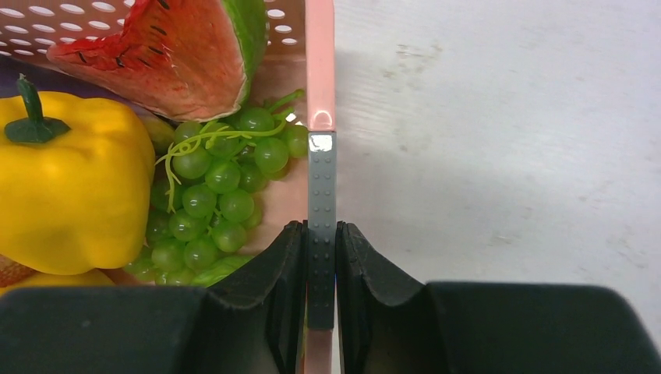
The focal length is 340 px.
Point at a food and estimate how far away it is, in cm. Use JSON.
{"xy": [178, 64], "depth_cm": 15.3}
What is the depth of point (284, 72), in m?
0.202
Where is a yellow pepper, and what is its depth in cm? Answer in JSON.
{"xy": [76, 149], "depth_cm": 13.8}
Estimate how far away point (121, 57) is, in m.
0.154
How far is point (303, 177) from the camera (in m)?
0.211
